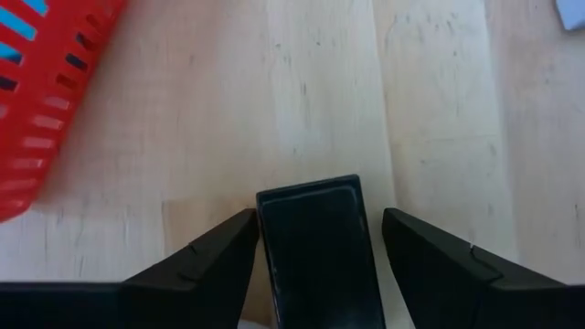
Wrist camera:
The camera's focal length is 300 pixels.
Q: Should the hand be moved left or right to match up with the red tray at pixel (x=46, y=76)?
A: left
Q: If I want the jaws centered on the red tray vertically in the wrist view, how far up or down do I go?
A: 5 centimetres up
